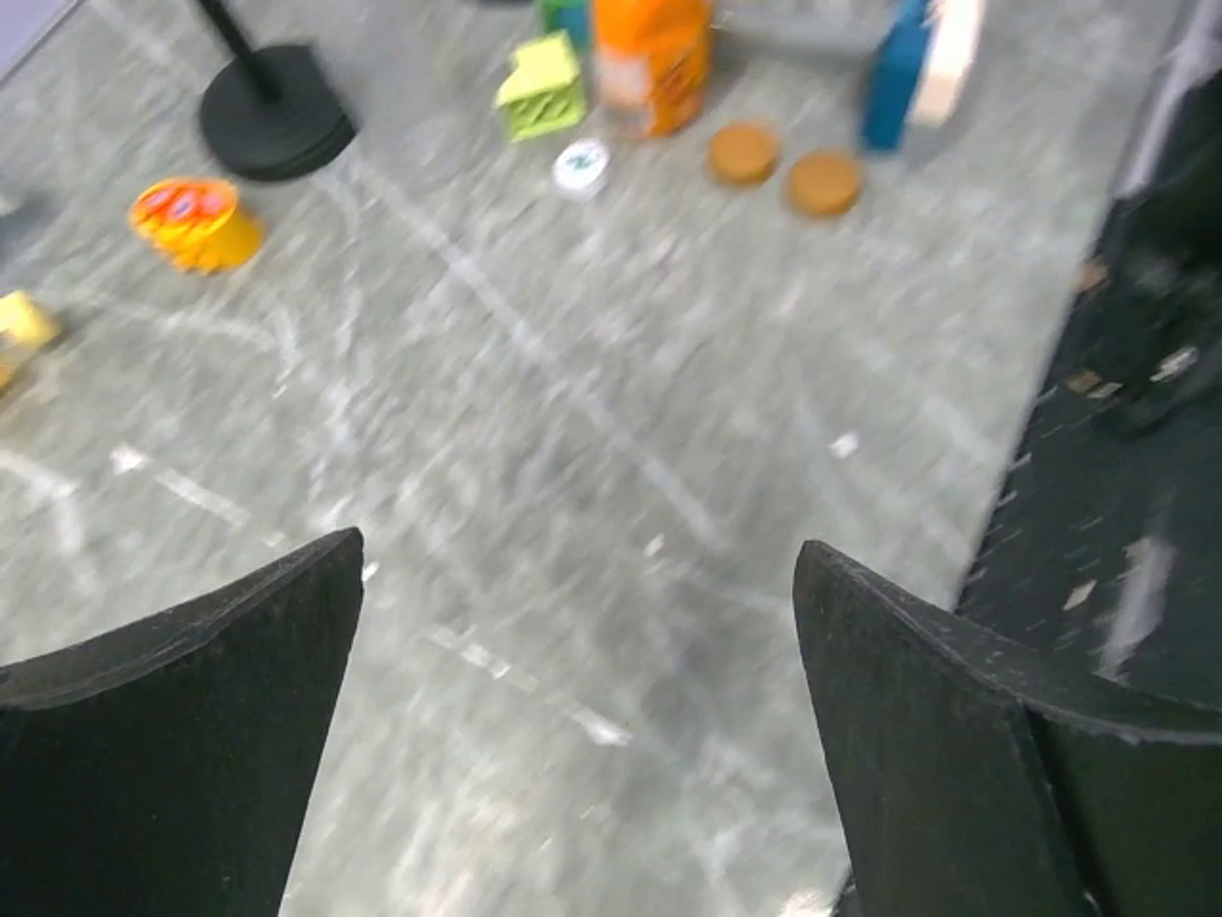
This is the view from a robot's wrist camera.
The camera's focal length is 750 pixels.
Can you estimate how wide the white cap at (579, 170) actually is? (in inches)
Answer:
1.2
